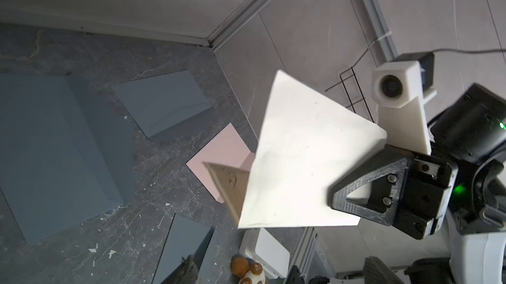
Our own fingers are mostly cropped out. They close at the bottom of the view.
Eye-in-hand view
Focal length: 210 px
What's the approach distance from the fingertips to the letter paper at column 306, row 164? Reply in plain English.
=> I'd say 2.3 inches.
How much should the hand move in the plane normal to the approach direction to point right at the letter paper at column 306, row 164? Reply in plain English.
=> Move 0.7 inches right and 0.8 inches up to align with the letter paper at column 306, row 164.
